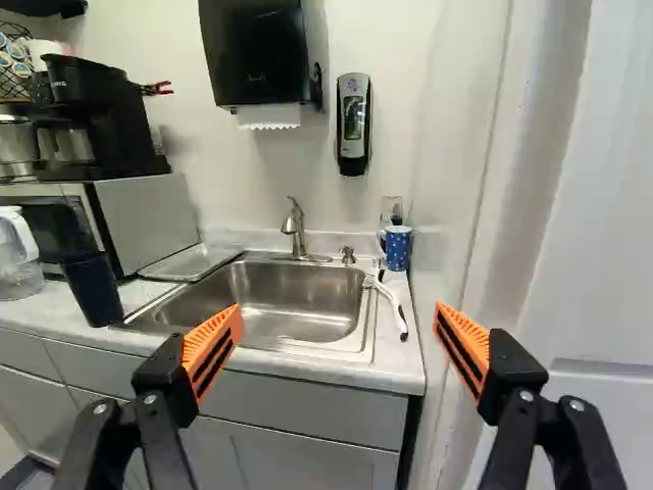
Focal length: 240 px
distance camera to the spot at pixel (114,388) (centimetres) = 59.4
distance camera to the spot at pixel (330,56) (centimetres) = 78.6
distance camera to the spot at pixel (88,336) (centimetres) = 56.7
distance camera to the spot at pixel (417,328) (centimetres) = 54.9
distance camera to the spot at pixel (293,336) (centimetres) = 86.6
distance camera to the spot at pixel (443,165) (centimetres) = 40.7
